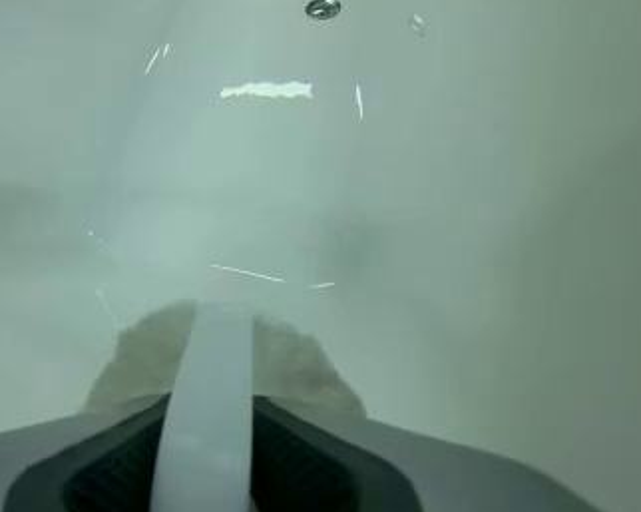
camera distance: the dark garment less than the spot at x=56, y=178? No dark garment in view, so I can't say.
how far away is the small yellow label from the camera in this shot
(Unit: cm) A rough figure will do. This photo doesn't show any small yellow label.
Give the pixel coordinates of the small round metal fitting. x=323, y=6
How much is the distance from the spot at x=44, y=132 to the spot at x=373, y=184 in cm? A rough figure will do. Around 52 centimetres.
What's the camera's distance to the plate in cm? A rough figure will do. I can't spot any plate.
